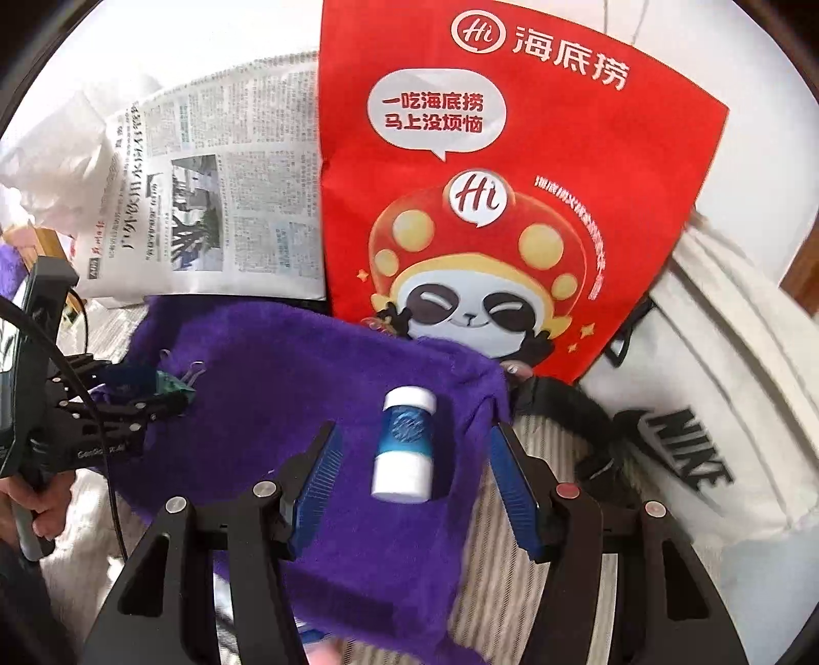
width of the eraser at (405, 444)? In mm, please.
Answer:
Something like 36 mm.
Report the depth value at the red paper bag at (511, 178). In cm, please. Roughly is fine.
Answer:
I'd say 15 cm.
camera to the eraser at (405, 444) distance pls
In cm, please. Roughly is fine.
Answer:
I'd estimate 19 cm.
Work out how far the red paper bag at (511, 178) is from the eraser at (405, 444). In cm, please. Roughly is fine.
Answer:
My estimate is 17 cm.
